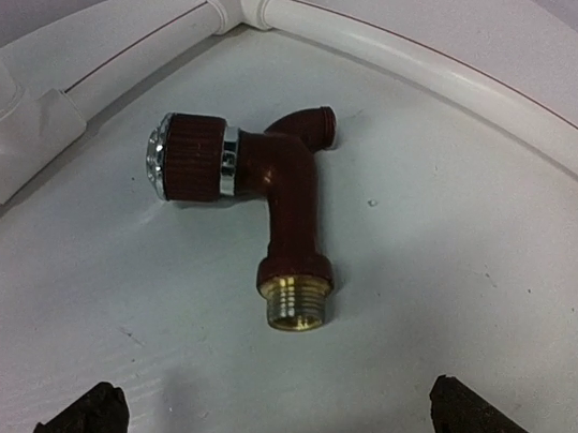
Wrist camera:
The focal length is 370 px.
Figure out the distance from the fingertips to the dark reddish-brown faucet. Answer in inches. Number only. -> 3.7
